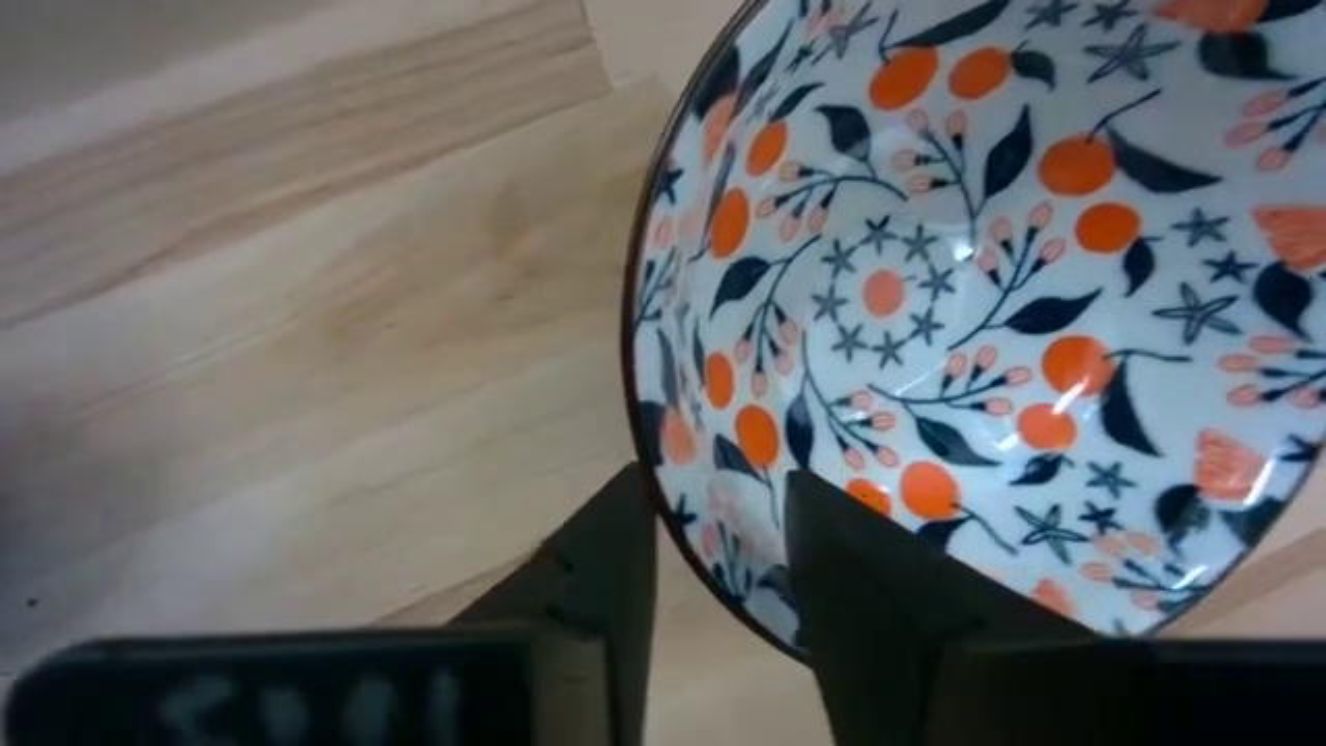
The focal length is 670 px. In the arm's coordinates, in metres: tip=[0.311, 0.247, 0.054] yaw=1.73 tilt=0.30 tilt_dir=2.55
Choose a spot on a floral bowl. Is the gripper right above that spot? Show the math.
Floral bowl: pixel (974, 307)
Going straight down, the gripper lands at: (730, 496)
Gap right in the picture ≈ 0.059 m
Gap up in the picture ≈ 0.030 m
Picture right, in the arm's axes = (cos(yaw), sin(yaw)) = (cos(1.73), sin(1.73)) = (-0.159, 0.987)
Picture up, in the arm's axes = (-sin(yaw), cos(yaw)) = (-0.987, -0.159)
Move = gap right × picture right + gap up × picture up = 0.059 × (-0.159, 0.987) + 0.030 × (-0.987, -0.159) = (-0.039, 0.053) m
Goal = tip + move = (0.311, 0.247) + (-0.039, 0.053) = (0.272, 0.300) m
Distance to move = √((-0.039)² + 0.053²) = 0.066 m
Lined up (within 0.02 m)? 0.066 ≥ 0.02, so no
